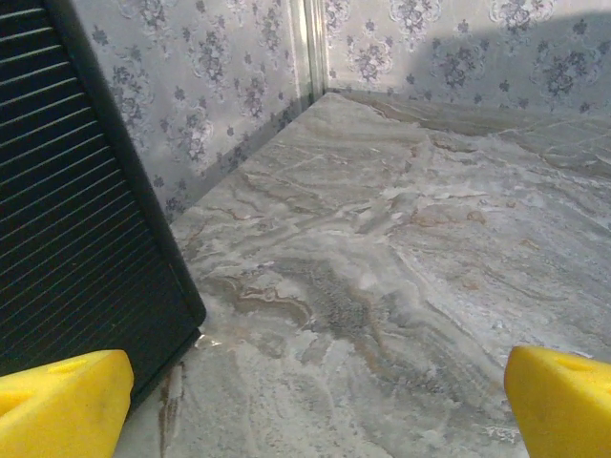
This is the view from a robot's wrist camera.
Input: From this vantage point, how far off is the spot at [541, 24]? (Unit: centimeters) No need to be exact. Just the number.
Output: 40
Input: From this vantage point, how far off is the spot at [559, 445]? (Unit: centimeters) No need to be exact. Just the number.
Output: 7
Input: From this vantage point, how far off is the spot at [292, 328]? (Unit: centimeters) No need to be exact. Just the number.
Output: 23
